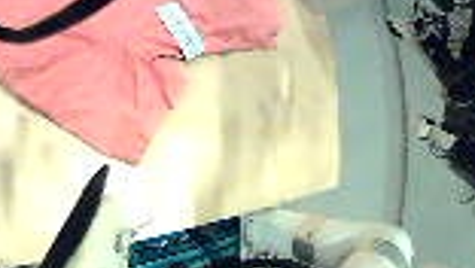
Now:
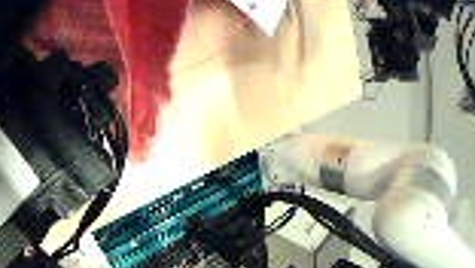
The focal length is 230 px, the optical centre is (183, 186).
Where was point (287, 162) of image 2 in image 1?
[264, 234]
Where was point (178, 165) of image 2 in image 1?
[172, 212]
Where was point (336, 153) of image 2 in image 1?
[308, 229]
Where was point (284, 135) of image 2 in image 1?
[265, 208]
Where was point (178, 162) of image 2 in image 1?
[172, 210]
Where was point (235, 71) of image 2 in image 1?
[233, 143]
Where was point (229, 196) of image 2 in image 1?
[208, 253]
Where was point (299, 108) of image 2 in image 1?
[281, 184]
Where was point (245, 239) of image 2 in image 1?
out of view
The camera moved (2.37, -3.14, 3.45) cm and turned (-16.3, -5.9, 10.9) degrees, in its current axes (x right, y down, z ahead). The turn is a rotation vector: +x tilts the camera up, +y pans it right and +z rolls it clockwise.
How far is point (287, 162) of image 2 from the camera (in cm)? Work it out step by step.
Match in image 1: (264, 234)
Lens distortion: too large to triangulate
Depth ≈ 40.2 cm
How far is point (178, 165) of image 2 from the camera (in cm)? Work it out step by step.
Match in image 1: (172, 212)
Lens distortion: small
Corrected for the turn = (172, 212) rotated by (16.3, 5.9, -10.9) degrees = (195, 146)
Parallax in y = 146 - 165 = -19 px
Pixels from centre = 146 - 186 = -40 px
Depth = (focal length × move down - pixels from centre × move ahead) / parallax = (230 × (-3.14) - (-40) × 3.45) / (-19) = (-722.2 - (-138)) / (-19) = -584.2 / (-19) = 30.7 cm
